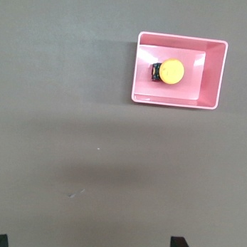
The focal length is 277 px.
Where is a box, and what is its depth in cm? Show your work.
Location: (215, 70)
Endpoints: (133, 66), (221, 75)
Size in the image = sqrt((221 - 133)^2 + (75 - 66)^2) = 88 px
Actual size ≈ 15.2 cm
Depth = focal length * actual size / size in the image = 277 * 15.2 / 88 = 47.8 cm
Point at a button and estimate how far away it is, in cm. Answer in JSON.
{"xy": [171, 70], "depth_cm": 41.9}
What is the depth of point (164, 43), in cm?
47.4
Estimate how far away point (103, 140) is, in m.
0.533
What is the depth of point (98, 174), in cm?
54.8
